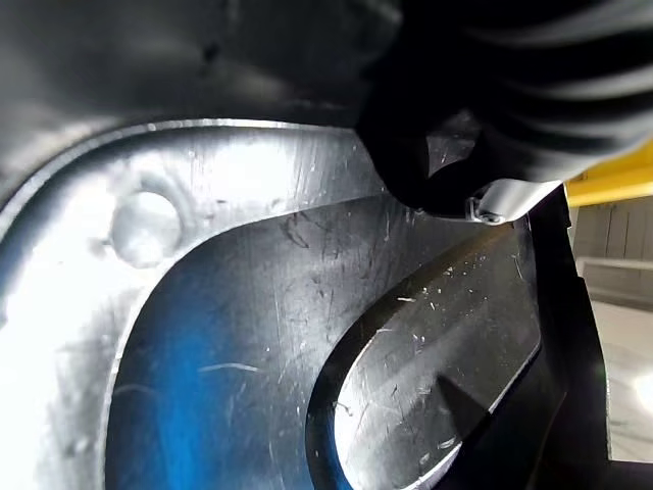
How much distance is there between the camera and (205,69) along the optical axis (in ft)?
0.20

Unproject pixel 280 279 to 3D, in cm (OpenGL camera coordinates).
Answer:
(-1.8, -0.9, -10.2)

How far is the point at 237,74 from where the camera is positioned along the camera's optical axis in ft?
0.23

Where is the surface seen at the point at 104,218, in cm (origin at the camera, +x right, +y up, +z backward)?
(-5.5, 0.8, -7.5)

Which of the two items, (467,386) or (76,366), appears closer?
(76,366)

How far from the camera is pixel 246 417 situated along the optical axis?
79 mm

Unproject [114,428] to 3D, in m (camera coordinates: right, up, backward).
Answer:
(-0.054, -0.043, -0.076)

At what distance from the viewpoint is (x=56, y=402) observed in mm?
69

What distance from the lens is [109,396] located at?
77 millimetres

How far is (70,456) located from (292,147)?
3.74 inches

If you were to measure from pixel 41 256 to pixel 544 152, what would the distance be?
0.376ft

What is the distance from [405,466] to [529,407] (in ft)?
0.37

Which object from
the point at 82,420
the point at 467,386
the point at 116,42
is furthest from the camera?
the point at 467,386

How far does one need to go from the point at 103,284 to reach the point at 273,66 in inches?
2.59

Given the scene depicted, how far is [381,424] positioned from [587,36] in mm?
108

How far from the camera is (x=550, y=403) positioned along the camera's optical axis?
210 millimetres

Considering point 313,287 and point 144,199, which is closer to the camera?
point 144,199

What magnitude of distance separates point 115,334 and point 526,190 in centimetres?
11.1

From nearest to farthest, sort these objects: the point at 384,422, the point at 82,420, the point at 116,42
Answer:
the point at 116,42 < the point at 82,420 < the point at 384,422

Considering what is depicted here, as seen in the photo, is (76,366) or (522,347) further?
(522,347)

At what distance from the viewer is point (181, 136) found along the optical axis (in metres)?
0.08

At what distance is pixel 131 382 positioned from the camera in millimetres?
80

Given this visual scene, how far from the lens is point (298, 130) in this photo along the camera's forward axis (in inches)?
3.87
